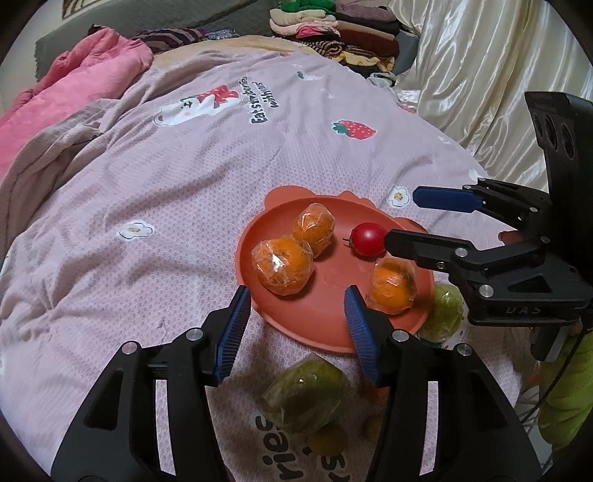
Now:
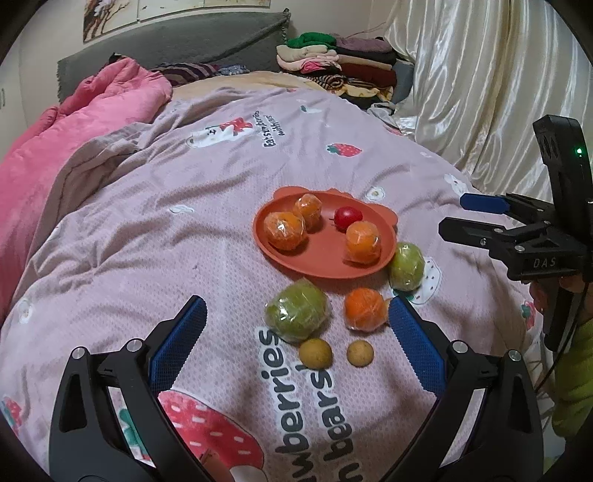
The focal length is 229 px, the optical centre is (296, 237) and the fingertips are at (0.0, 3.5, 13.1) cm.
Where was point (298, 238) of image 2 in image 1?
[303, 281]
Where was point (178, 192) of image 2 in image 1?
[132, 202]
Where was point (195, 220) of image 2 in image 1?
[154, 251]
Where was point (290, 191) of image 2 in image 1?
[288, 194]
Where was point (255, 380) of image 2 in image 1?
[257, 468]
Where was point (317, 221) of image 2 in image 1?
[327, 245]
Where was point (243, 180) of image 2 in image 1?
[222, 177]
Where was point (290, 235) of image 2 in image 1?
[291, 281]
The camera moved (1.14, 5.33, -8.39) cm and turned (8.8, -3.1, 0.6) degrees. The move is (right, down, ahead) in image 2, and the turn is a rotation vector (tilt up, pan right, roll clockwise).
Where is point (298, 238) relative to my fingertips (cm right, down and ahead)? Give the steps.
Same point in image 1: (303, 281)
Lens distortion: small
Without the rotation = (303, 281) rotated by (-8.8, 3.1, -0.6) degrees = (317, 319)
Shift in y = 319 - 238 = 81 px
Pixels from centre = 319 - 237 = 82 px
Depth = (focal length * move down - pixels from centre * move ahead) / shift = (229 * 5.33 - 82 * (-8.39)) / 81 = (1220.57 - (-687.98)) / 81 = 1908.55 / 81 = 23.6 cm
Right of the camera = (x - centre x) * depth / focal length = (298 - 296) * 23.6 / 229 = 0.2 cm
Down from the camera = (y - centre y) * depth / focal length = (238 - 237) * 23.6 / 229 = 0.1 cm
Offset = (right, down, depth) - fingertips = (0.2, 0.1, 23.6) - (0.0, 3.5, 13.1) = (0.2, -3.4, 10.5) cm
Between the fingers? no
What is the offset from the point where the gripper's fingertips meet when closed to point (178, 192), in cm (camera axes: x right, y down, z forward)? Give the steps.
Same point in image 1: (132, 202)
Lens distortion: large, but it mostly cancels out here
Without the rotation = (132, 202) rotated by (-8.8, 3.1, -0.6) degrees = (152, 240)
Shift in y = 240 - 192 = 48 px
Pixels from centre = 240 - 237 = 3 px
Depth = (focal length * move down - pixels from centre * move ahead) / shift = (229 * 5.33 - 3 * (-8.39)) / 48 = (1220.57 - (-25.17)) / 48 = 1245.74 / 48 = 26.0 cm
Right of the camera ~ -15.0 cm
Down from the camera ~ -5.7 cm
Offset = (right, down, depth) - fingertips = (-15.0, -5.7, 26.0) - (0.0, 3.5, 13.1) = (-15.0, -9.2, 12.9) cm
Between the fingers? no
